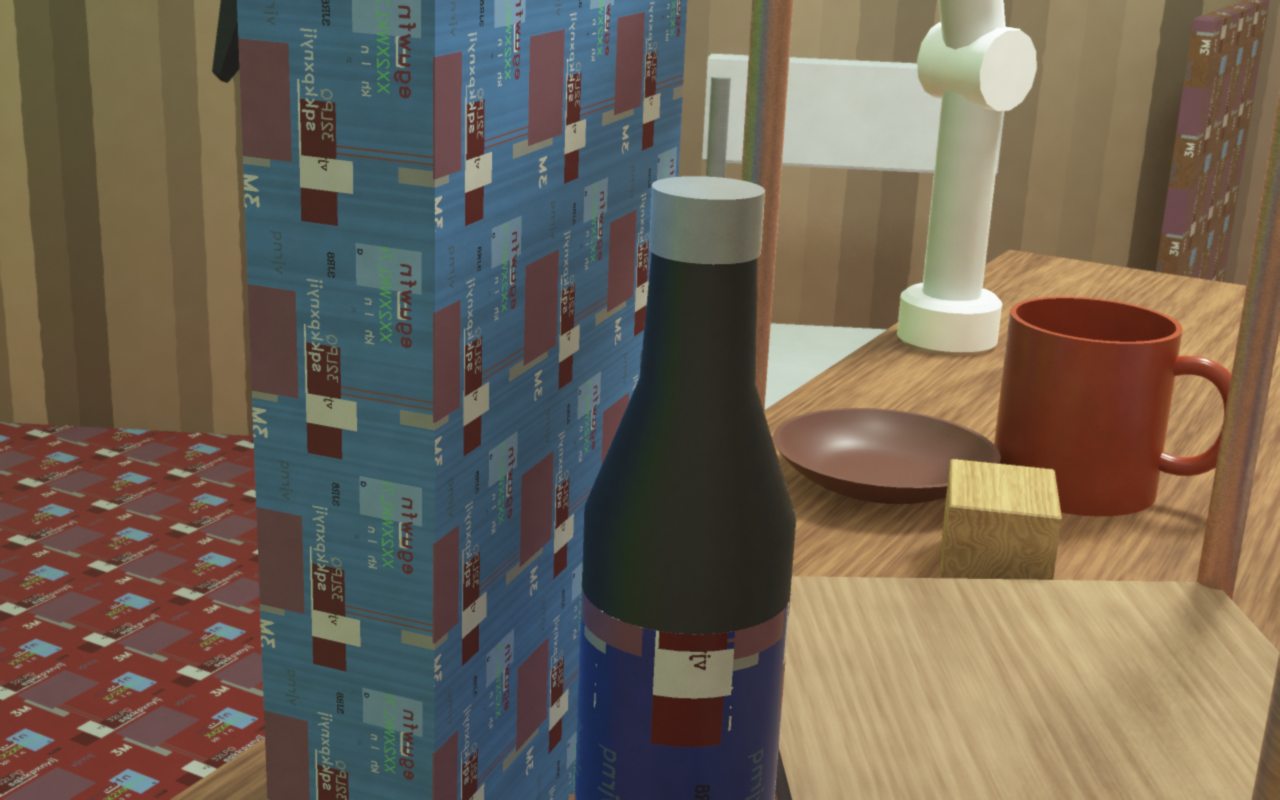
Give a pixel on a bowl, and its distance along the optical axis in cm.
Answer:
(879,452), 89.3 cm

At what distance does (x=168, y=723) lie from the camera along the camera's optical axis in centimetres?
214.6

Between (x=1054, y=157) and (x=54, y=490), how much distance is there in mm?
1883

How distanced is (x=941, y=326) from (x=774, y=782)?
643 millimetres

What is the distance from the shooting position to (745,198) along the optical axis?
417 mm

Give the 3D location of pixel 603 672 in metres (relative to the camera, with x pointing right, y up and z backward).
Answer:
(-0.010, -0.076, -0.453)

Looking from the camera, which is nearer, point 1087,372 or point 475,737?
point 475,737

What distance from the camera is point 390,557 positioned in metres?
0.439

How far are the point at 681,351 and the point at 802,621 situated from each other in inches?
10.43

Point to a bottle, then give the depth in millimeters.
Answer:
[688,530], 431 millimeters

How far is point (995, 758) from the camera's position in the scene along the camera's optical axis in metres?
0.570

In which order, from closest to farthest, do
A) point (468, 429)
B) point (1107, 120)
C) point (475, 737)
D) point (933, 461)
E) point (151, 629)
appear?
point (468, 429)
point (475, 737)
point (933, 461)
point (151, 629)
point (1107, 120)

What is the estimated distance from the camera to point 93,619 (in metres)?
2.415

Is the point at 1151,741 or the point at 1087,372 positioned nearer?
the point at 1151,741

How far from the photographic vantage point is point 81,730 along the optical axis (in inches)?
83.47

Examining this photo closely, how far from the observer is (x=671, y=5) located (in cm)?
53.9

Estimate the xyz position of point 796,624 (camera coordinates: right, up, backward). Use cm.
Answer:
(6.4, -9.2, -66.3)

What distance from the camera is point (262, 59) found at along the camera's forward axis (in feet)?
1.339

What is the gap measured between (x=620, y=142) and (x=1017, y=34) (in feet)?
1.932
